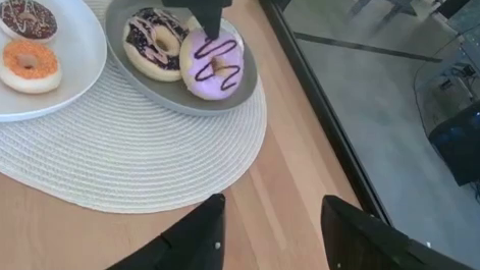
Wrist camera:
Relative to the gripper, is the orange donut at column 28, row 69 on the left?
yes

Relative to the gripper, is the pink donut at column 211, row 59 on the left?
yes

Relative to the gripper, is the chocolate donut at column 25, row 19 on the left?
yes

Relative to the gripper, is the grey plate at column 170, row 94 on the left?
yes

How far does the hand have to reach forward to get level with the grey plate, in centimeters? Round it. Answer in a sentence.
The grey plate is 28 cm ahead.

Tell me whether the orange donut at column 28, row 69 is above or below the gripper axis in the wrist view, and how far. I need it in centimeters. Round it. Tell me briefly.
3 cm up in the wrist view.

